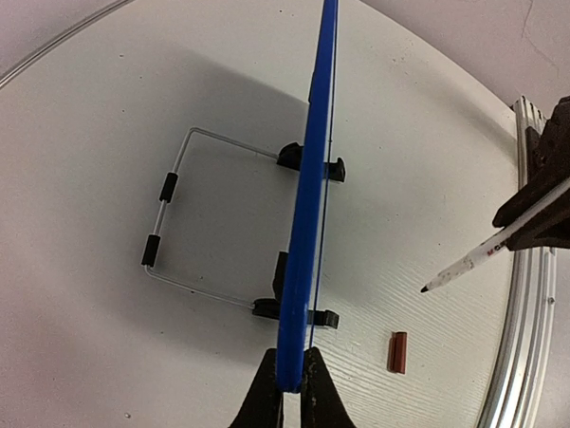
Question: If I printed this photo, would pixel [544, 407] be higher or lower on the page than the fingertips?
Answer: lower

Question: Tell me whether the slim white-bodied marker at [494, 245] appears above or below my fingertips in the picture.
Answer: above

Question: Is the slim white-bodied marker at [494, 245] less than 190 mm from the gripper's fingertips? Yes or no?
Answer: yes

